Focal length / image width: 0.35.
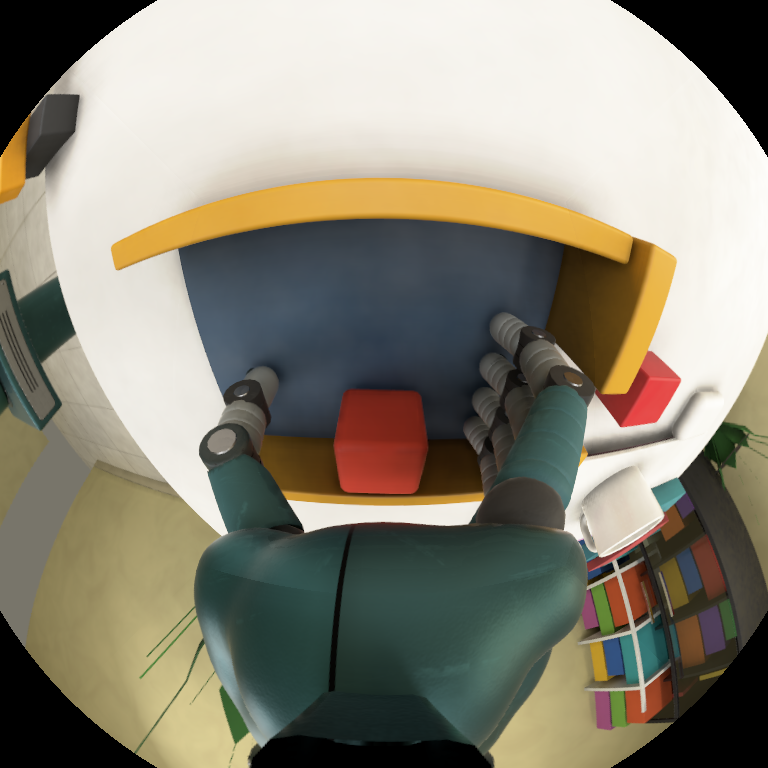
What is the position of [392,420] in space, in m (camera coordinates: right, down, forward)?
(0.004, 0.018, 0.131)

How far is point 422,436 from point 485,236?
97mm

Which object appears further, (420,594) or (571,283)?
(571,283)

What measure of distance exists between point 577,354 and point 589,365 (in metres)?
0.010

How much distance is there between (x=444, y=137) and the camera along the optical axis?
0.258 ft

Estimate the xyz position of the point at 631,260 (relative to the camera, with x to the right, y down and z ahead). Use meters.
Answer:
(0.090, -0.045, 0.061)

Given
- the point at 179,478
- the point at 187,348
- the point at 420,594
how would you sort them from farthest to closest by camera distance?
the point at 179,478
the point at 187,348
the point at 420,594

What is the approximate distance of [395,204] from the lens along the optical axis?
0.197 ft

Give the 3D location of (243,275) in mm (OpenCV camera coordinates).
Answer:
(-69, -53, 112)

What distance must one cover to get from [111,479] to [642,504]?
12.138ft

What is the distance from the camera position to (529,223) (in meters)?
0.060

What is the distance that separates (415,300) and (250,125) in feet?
0.396

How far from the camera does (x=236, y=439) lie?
9.2 cm

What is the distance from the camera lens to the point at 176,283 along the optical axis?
11.5cm

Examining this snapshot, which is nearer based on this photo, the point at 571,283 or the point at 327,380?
the point at 571,283

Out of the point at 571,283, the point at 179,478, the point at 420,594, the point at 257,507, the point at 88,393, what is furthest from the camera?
the point at 88,393

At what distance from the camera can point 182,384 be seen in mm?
159

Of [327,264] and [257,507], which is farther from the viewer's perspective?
[327,264]

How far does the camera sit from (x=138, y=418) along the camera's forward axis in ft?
0.607

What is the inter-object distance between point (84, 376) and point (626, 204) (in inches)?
100.53

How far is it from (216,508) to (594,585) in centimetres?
198.7

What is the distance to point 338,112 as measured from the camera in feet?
0.234

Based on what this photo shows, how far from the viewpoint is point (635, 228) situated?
3.49 inches
